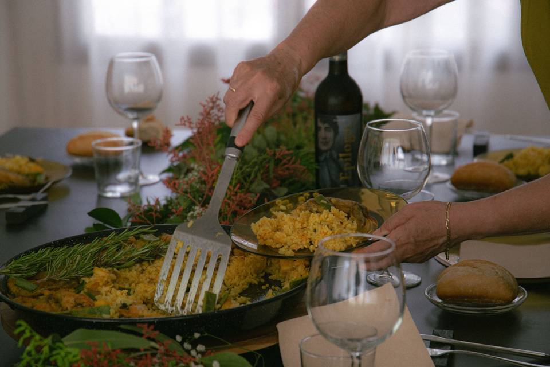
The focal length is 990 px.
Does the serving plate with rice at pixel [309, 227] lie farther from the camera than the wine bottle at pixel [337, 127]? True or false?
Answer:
False
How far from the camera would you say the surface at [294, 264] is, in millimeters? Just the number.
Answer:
1181
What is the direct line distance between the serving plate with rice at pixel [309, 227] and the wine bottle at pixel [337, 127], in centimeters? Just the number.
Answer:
35.4
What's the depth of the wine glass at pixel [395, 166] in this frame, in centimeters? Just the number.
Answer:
131.4
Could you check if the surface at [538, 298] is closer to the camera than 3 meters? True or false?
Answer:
True
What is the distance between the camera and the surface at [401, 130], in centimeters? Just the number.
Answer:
131.3
